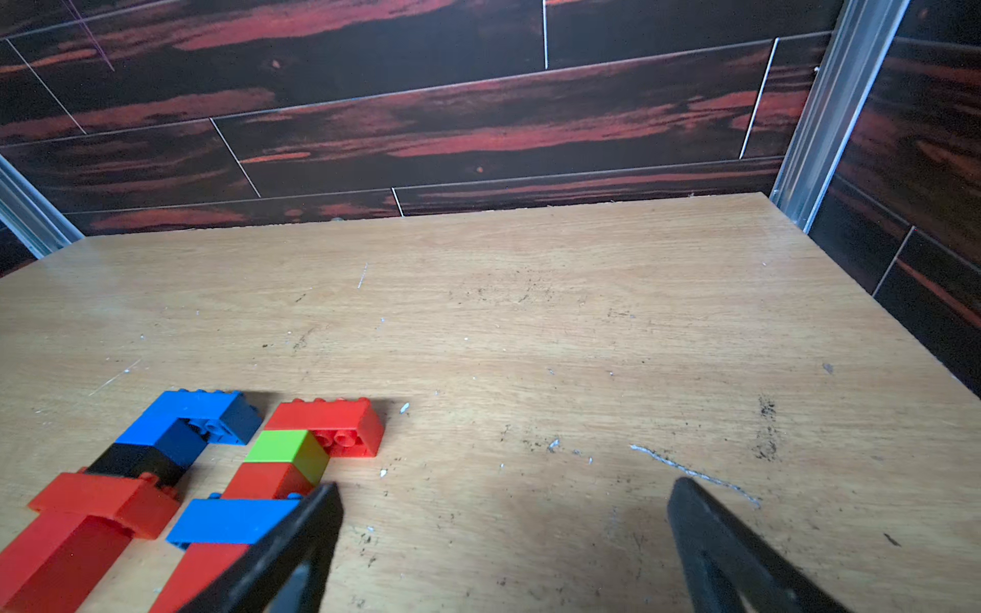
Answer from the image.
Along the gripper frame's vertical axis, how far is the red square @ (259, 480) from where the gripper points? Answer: The TCP, moving up or down in the gripper frame to center on the red square @ (259, 480), needs to go 7.7 cm down.
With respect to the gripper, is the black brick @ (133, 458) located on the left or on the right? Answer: Going by the photo, left.
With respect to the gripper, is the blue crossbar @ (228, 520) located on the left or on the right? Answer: Going by the photo, left.
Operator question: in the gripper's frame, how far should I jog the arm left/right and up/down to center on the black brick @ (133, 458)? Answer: The sideways and vertical offset from the gripper's axis to the black brick @ (133, 458) is 22.4 cm left and 8.6 cm down.
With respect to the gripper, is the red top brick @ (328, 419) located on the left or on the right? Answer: Going by the photo, left.
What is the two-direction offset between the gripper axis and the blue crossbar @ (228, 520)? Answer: Move the gripper 13.7 cm left and 8.0 cm down.
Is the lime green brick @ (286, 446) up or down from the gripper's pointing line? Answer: Shift down.
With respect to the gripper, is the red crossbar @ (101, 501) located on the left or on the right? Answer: Going by the photo, left.
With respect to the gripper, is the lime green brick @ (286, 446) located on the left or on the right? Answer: Going by the photo, left.
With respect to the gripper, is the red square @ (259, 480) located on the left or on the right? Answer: Going by the photo, left.
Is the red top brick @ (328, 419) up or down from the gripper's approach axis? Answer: It's down.
